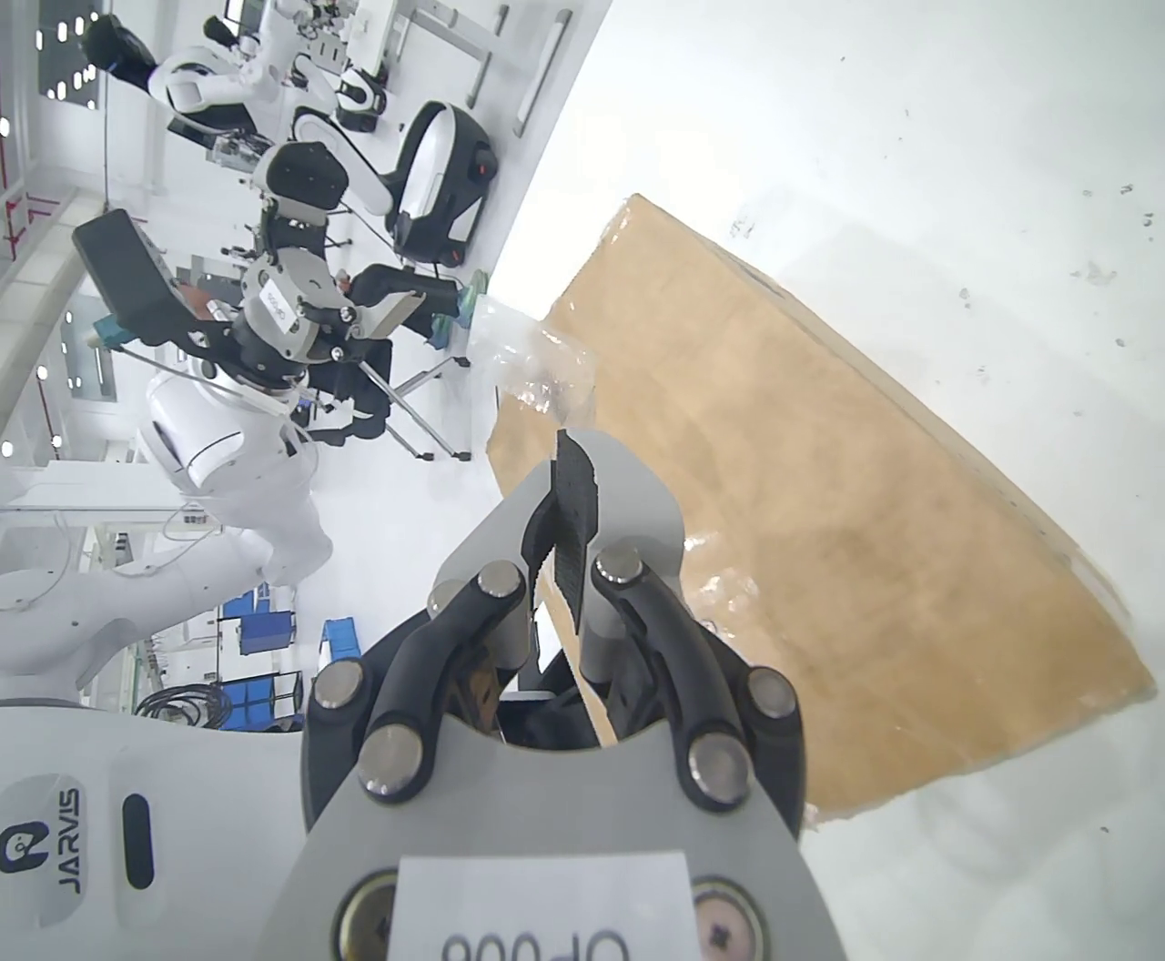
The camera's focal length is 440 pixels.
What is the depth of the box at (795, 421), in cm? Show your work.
Physical size ≈ 26.3 cm
Endpoints: (671, 215), (1000, 760)
Size in pixels = √((1000 − 671)² + (760 − 215)²) = 637 px
Distance from the camera = focal length × physical size ÷ size in pixels = 440 × 26.3 ÷ 637 = 18.2 cm
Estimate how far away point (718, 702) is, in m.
0.06
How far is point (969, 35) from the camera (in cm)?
23.6
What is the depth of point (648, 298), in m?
0.24
